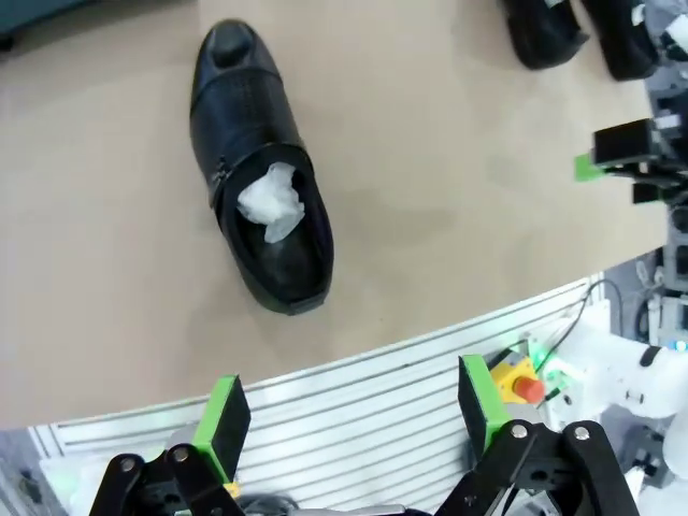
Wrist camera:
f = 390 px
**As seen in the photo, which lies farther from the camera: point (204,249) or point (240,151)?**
Point (204,249).

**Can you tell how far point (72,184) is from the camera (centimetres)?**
29.8 cm.

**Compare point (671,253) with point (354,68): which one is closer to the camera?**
Point (354,68).

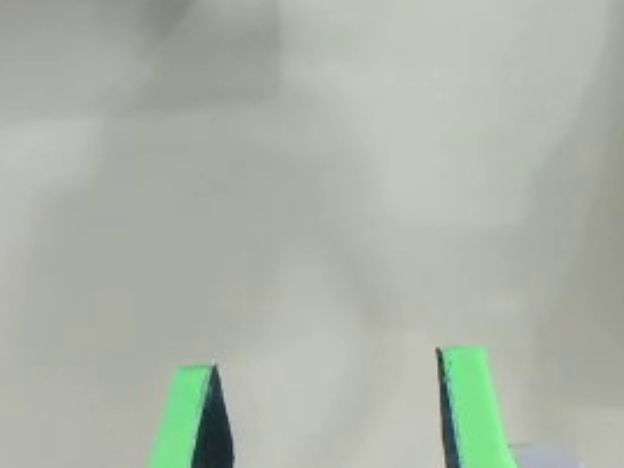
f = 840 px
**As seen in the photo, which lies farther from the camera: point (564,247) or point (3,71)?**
Point (564,247).

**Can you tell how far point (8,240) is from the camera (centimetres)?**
36.8 cm.

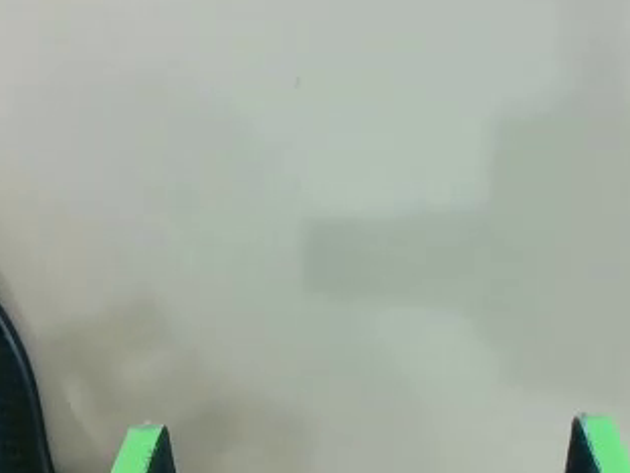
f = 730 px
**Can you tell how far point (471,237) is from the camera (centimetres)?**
27.1 cm.

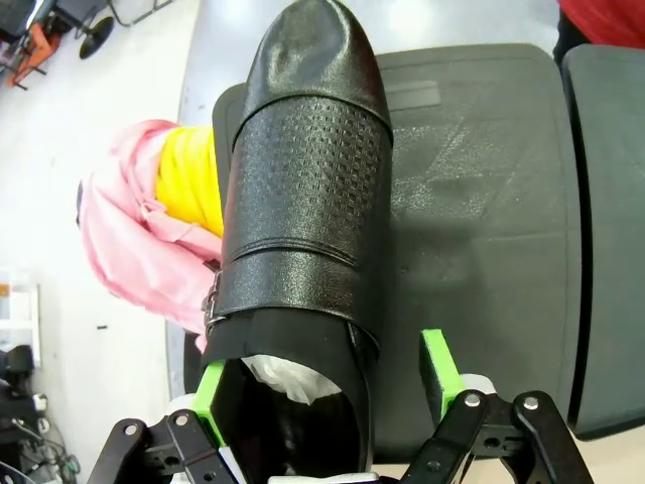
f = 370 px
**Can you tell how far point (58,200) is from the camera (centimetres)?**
174.4 cm.

